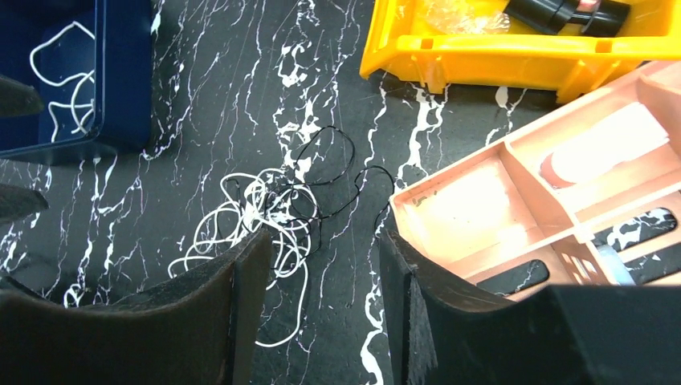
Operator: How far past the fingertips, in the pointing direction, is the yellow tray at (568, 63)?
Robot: Projected onto the approach axis, the distance from the fingertips to the yellow tray at (568, 63) comes to 9.3 centimeters.
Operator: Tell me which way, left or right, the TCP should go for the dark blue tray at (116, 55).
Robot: From the hand's current position, the dark blue tray at (116, 55) is to the left.
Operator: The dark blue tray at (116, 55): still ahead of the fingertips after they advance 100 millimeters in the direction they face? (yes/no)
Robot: yes
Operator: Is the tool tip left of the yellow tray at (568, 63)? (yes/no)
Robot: yes
